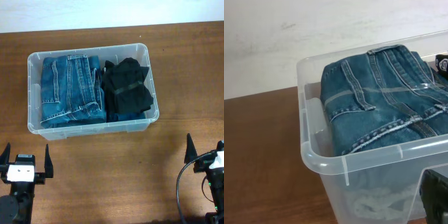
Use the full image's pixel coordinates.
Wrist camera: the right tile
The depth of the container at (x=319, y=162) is 188 mm.
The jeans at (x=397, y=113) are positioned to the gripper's right.
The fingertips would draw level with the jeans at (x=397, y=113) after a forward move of 140 mm.
